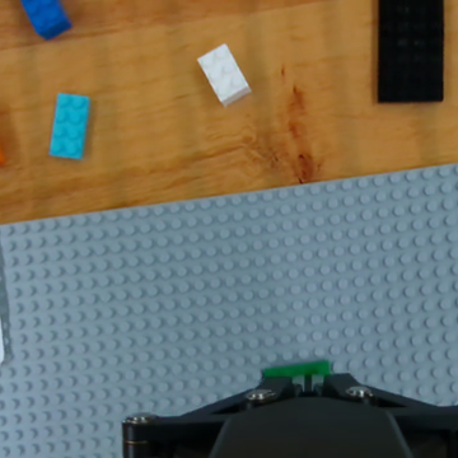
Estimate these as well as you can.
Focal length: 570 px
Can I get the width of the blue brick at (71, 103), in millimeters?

17 mm wide.

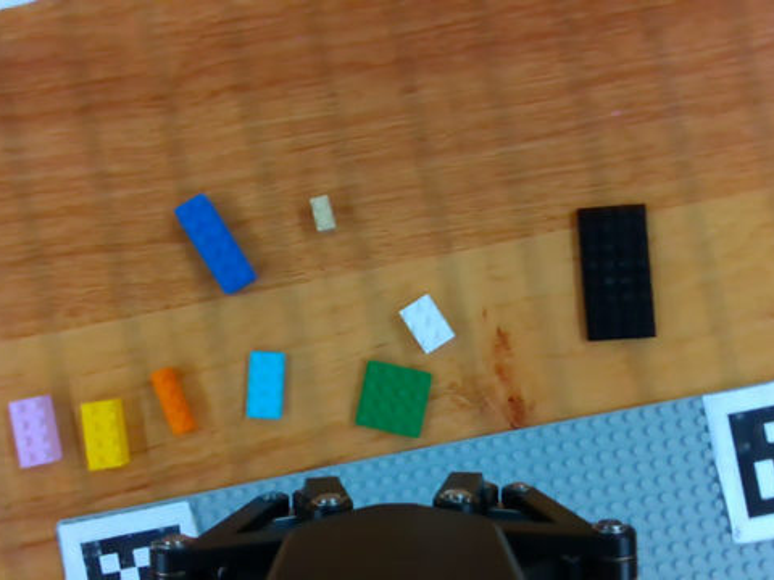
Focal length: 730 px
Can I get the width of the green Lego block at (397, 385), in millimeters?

31 mm wide.

